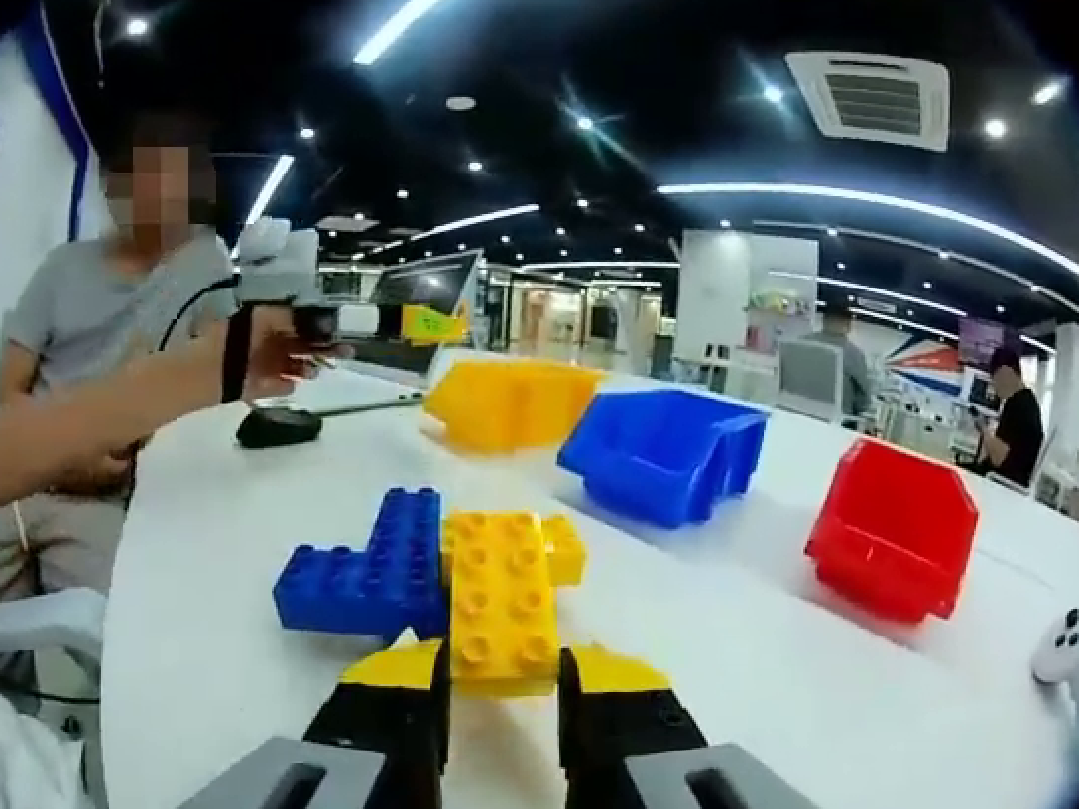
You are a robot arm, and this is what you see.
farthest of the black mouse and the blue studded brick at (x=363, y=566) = The black mouse.
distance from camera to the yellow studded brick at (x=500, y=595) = 5 in.
